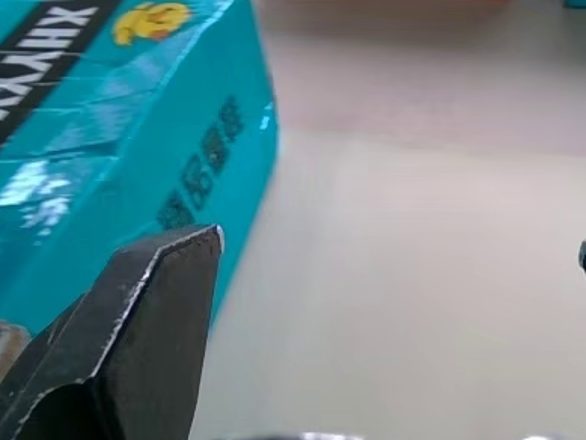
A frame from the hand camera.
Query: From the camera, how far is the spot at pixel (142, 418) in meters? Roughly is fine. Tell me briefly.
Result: Looks like 0.07 meters.
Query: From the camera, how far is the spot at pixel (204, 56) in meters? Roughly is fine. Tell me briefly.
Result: Looks like 0.22 meters.
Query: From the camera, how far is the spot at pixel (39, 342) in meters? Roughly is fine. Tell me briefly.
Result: Looks like 0.07 meters.
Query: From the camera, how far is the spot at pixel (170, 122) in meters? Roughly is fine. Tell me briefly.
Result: Looks like 0.20 meters.
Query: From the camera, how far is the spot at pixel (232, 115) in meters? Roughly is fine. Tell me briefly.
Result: Looks like 0.24 meters.
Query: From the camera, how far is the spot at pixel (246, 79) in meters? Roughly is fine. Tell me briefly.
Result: Looks like 0.25 meters.
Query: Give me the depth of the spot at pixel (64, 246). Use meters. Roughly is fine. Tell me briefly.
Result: 0.16 meters.
